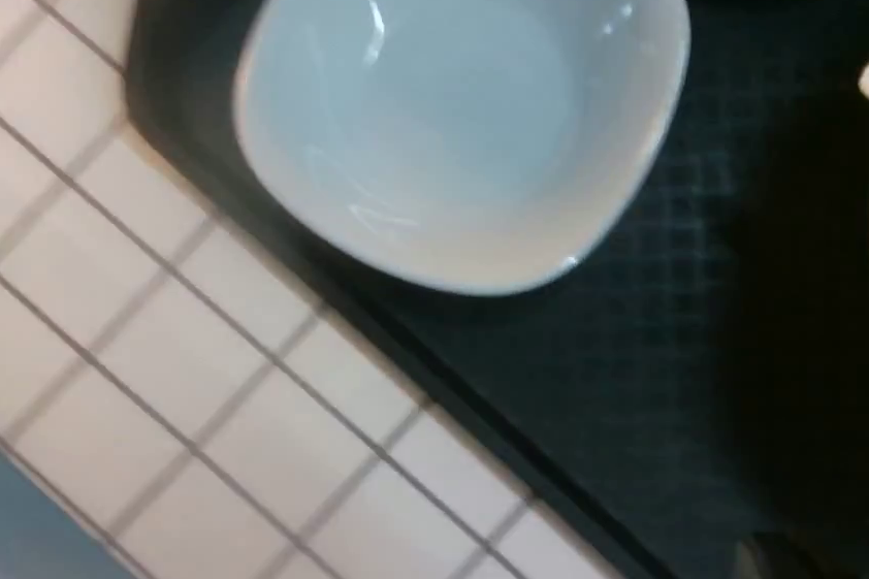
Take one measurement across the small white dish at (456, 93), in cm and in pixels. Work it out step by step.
True size ≈ 13.5 cm
Edge pixels: (237, 131), (665, 131)
Apparent size = 665 - 237 = 428 px
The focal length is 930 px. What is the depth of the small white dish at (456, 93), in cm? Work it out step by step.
Distance = focal length * true size / apparent size = 930 * 13.5 / 428 = 29.3 cm
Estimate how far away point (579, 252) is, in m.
0.296
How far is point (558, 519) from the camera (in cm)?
31.9
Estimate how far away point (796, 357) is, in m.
0.312
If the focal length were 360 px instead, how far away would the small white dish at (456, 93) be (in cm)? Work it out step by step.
Distance = focal length * true size / apparent size = 360 * 13.5 / 428 = 11.4 cm
